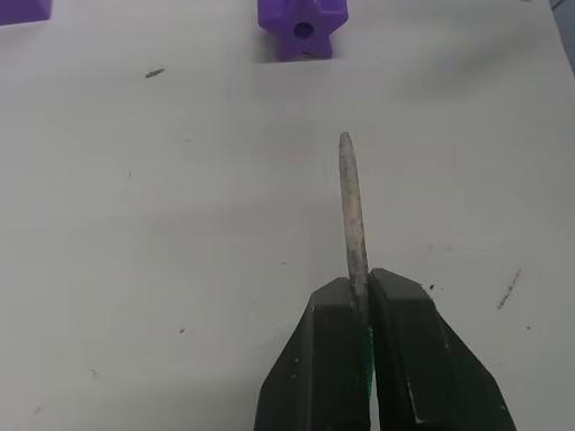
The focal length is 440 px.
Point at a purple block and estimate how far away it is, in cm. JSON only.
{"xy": [301, 12], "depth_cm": 15.1}
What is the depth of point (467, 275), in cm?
13.6
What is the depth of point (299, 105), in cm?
16.3
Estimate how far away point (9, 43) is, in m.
0.179
